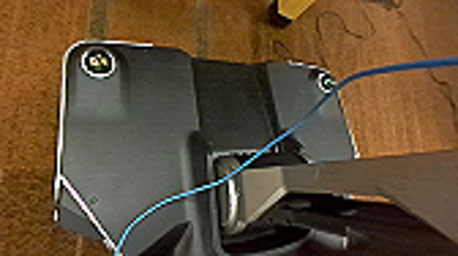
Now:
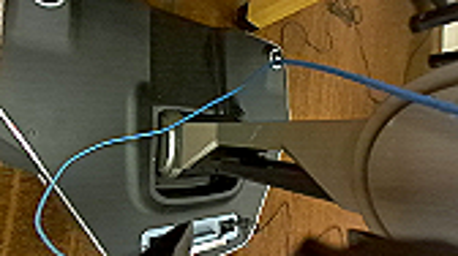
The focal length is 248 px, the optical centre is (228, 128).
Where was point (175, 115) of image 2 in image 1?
[230, 161]
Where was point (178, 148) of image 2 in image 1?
[240, 198]
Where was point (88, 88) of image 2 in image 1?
[142, 147]
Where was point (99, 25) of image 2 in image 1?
[147, 85]
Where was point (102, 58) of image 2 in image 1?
[152, 115]
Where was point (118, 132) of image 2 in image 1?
[175, 188]
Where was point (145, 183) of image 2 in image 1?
[209, 242]
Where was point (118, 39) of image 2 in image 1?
[165, 94]
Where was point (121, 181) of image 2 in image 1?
[183, 242]
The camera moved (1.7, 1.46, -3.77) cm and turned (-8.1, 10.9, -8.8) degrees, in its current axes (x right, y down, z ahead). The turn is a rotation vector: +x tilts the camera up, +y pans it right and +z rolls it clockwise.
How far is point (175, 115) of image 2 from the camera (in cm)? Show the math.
In image 1: (230, 161)
Lens distortion: small
Without the rotation = (230, 161) rotated by (8.1, -10.9, 8.8) degrees = (180, 122)
Disparity in y = 122 - 115 = 7 px, too small to triangulate
Depth ≈ 44.4 cm
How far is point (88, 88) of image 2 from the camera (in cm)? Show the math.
In image 1: (142, 147)
Lens distortion: small
Without the rotation = (142, 147) rotated by (8.1, -10.9, 8.8) degrees = (85, 94)
Disparity in y = 94 - 88 = 6 px, too small to triangulate
Depth ≈ 41.9 cm
